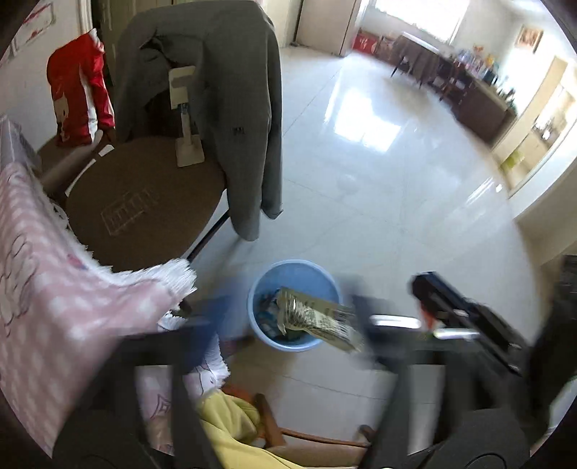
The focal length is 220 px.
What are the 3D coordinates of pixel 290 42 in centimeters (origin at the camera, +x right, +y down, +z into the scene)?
(0.6, -238.1, 224.7)

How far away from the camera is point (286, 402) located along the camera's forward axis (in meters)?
0.58

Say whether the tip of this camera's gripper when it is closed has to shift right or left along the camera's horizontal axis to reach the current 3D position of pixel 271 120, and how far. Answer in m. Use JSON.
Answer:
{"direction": "left", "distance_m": 0.034}

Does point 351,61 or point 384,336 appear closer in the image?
point 384,336

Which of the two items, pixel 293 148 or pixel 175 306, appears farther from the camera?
pixel 293 148

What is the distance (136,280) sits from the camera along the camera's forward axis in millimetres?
134

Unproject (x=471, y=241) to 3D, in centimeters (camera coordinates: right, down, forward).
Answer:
(117.9, 12.7, 109.1)

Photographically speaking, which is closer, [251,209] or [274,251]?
[251,209]

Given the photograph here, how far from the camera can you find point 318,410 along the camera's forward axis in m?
0.57

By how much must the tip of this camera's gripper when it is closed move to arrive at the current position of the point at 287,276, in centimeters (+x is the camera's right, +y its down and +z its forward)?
(-0.7, 12.7, 51.8)

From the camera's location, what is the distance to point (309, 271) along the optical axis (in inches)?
23.91

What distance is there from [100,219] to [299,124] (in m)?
1.23

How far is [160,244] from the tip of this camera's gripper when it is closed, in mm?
360

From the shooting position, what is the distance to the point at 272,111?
1.203 feet

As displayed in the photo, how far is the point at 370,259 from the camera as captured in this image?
35.97 inches

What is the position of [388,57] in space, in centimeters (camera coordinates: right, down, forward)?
(156.6, -263.3, 256.5)

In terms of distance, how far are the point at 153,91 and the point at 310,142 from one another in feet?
3.09

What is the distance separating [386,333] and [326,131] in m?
1.41

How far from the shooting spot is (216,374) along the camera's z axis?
0.22m

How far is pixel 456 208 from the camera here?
3.975 feet

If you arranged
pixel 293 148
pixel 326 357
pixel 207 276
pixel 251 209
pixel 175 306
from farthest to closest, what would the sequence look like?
pixel 293 148 > pixel 207 276 > pixel 326 357 > pixel 251 209 > pixel 175 306

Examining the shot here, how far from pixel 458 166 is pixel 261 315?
1.95 m

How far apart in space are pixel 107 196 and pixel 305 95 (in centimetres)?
157.8

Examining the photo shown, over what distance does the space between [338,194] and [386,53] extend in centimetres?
323.9

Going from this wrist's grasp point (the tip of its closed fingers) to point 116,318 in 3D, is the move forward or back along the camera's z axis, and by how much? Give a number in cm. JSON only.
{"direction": "back", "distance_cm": 4.3}

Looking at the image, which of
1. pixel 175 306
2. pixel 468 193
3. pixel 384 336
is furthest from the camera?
pixel 468 193

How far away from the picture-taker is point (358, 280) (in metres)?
0.85
